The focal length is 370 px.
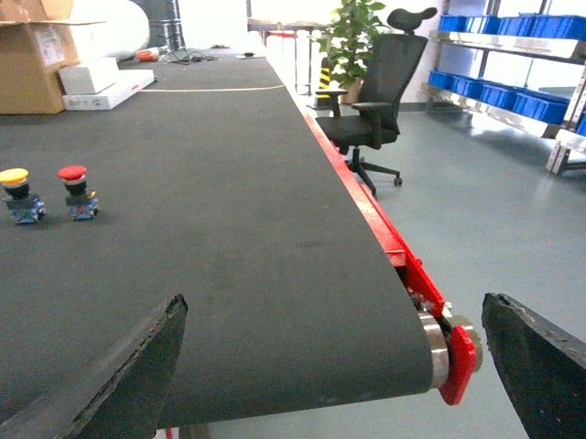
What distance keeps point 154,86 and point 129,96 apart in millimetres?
211

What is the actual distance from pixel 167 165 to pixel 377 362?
2.002 ft

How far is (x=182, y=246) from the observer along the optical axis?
1.701 feet

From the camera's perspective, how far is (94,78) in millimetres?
1152

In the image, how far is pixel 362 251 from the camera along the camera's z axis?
0.513 metres

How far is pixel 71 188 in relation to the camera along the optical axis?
548 mm

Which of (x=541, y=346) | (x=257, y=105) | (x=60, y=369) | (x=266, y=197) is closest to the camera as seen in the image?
(x=541, y=346)

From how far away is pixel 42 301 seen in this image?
42.1cm

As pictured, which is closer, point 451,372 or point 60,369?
point 60,369

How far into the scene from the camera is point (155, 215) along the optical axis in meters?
0.594

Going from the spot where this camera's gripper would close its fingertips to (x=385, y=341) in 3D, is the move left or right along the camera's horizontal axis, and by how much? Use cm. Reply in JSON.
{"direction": "right", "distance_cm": 8.2}

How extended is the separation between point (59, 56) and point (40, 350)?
1121 mm

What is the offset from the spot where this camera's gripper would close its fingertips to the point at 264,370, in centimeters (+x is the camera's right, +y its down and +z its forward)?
(-4.3, 11.8, 26.1)

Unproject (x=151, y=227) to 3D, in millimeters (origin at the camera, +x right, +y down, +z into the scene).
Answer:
(-225, -2, 559)

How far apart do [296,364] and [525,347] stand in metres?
0.310

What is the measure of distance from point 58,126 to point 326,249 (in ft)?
3.019

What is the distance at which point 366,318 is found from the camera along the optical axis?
1.340 feet

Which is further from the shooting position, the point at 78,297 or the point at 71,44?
the point at 71,44

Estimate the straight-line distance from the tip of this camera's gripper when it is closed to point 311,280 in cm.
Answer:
36.1

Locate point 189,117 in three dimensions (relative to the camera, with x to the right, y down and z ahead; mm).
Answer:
(-332, -336, 1109)

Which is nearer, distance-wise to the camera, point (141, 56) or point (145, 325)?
point (145, 325)

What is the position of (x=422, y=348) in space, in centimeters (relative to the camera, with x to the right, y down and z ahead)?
(13.1, 12.9, 39.0)

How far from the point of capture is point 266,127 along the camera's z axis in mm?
1028

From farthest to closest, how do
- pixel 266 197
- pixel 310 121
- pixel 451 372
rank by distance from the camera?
pixel 310 121, pixel 266 197, pixel 451 372

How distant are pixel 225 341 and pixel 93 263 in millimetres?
229

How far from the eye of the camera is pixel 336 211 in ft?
2.024

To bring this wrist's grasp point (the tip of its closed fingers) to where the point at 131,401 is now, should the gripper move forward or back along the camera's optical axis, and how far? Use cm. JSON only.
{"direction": "back", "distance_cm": 2.8}
